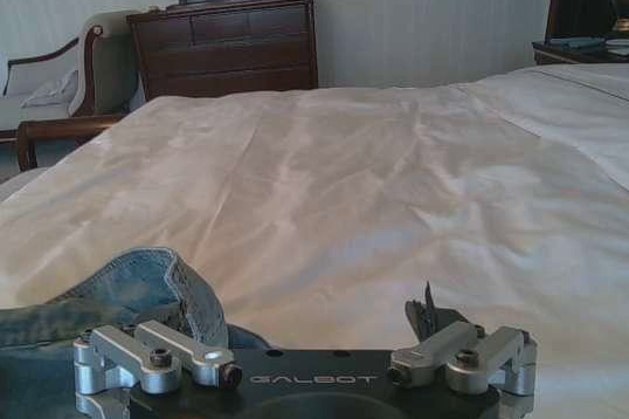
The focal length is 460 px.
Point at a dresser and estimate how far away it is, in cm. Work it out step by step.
Position in the image: (208, 49)
Opposite edges: (137, 55), (315, 40)
Span in the image = √((315 − 137)² + (55 − 40)²) = 179 px
True span ≈ 113.6 cm
Depth = focal length × true span ÷ span in the image = 460 × 113.6 ÷ 179 = 291.9 cm
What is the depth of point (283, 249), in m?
0.596
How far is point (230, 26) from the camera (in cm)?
282.5
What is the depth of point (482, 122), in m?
1.064
